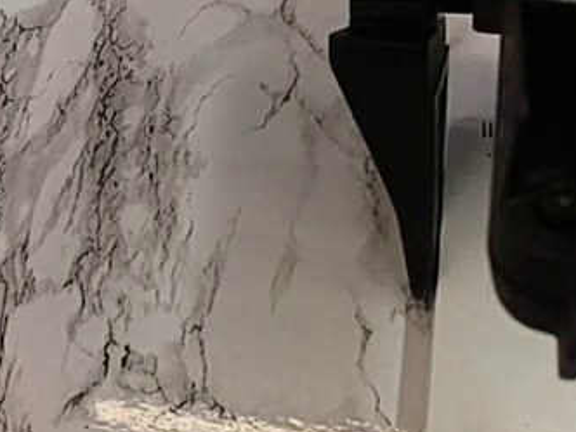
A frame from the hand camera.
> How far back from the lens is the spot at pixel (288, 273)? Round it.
approximately 17 cm
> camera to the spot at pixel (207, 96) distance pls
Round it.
approximately 21 cm
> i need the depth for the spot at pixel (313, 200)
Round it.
approximately 18 cm
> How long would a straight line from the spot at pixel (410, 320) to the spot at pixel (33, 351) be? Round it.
approximately 12 cm
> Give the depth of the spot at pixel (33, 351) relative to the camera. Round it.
approximately 18 cm
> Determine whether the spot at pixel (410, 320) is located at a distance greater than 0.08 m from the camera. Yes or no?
yes
